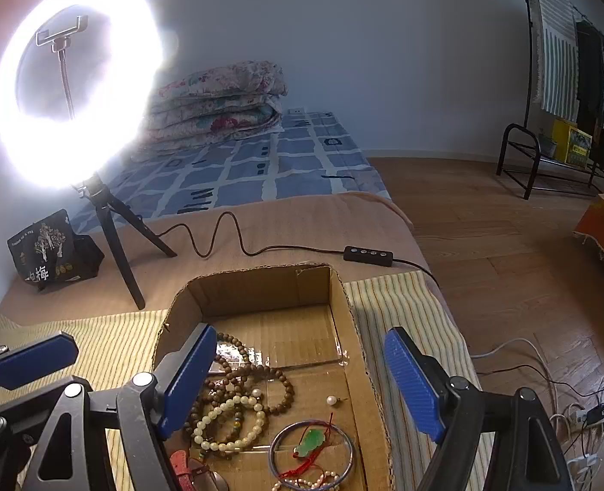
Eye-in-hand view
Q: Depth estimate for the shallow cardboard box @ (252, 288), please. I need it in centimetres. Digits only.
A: 28.4
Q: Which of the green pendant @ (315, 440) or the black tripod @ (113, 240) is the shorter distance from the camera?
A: green pendant
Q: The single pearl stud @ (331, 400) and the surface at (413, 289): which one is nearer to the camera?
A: single pearl stud @ (331, 400)
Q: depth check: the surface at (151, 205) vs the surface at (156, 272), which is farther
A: surface at (151, 205)
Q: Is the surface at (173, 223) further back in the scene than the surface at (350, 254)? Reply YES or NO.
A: YES.
